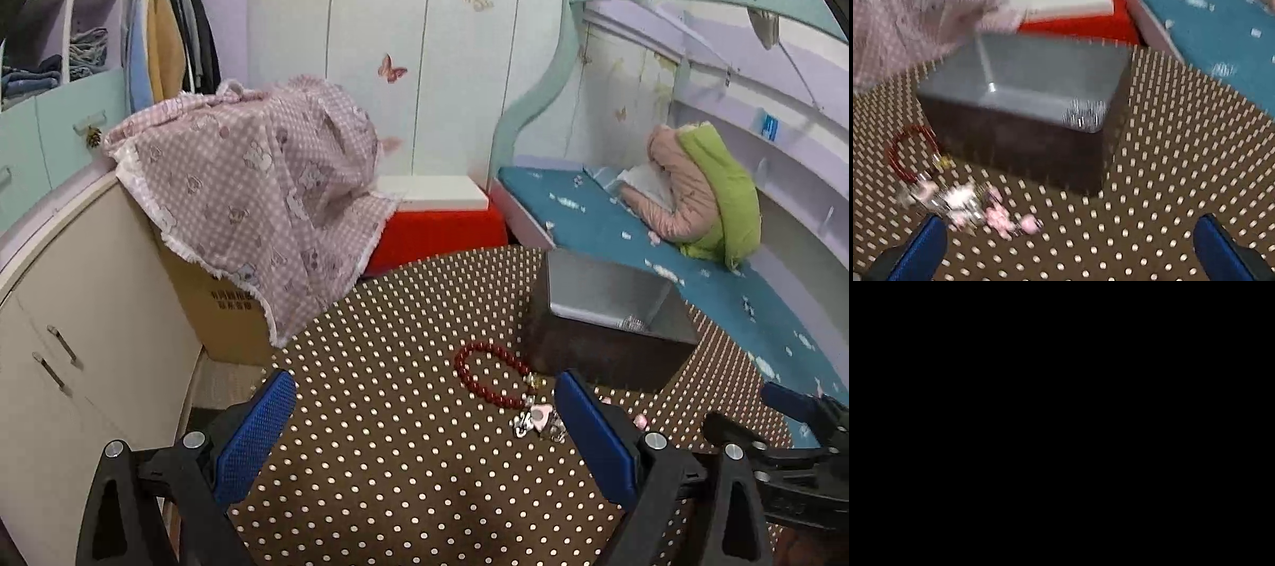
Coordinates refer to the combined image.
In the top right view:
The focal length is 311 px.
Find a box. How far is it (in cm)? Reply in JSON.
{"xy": [1029, 114], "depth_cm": 18.0}
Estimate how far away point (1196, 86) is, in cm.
29.6
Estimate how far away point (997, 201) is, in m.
0.215
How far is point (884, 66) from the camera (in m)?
0.735
